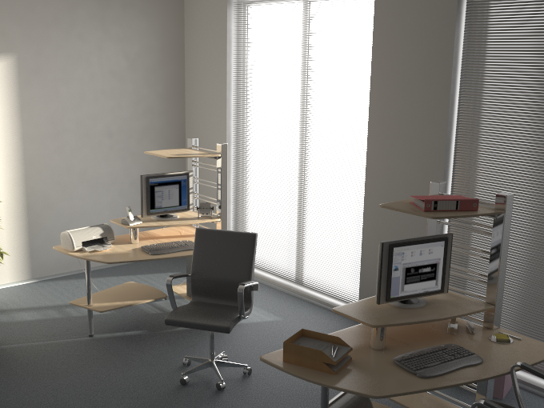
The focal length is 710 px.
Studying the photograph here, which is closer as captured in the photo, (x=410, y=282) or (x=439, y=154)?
(x=410, y=282)

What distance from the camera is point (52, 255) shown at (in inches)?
291

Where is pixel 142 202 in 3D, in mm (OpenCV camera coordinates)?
(-1134, -11, 6178)

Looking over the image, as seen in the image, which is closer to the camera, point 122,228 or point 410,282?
point 410,282

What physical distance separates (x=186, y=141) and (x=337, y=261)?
260 cm

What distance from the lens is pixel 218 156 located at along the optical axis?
6.32 m

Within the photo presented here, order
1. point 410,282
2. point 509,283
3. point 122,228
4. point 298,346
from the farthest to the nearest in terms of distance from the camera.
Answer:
point 122,228 → point 509,283 → point 410,282 → point 298,346

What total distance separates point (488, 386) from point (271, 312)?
8.33ft

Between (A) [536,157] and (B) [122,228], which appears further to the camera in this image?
(B) [122,228]

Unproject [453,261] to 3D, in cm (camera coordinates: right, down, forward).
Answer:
(142, 45, 566)

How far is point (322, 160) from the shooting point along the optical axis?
6644 millimetres

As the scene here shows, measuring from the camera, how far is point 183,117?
8181mm

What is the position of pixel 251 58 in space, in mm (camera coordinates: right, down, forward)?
(-216, -1518, 7446)

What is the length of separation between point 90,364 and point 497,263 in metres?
3.09

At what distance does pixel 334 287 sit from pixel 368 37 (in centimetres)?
229

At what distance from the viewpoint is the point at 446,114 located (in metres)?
5.47

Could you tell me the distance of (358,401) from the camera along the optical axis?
4066 mm

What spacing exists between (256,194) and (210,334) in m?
2.52

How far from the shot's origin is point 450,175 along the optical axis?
5.61 m

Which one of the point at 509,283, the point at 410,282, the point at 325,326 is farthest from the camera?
the point at 325,326

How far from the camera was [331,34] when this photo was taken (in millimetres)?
6534

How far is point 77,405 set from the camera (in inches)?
187

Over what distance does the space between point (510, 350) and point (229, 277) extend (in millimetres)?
2078
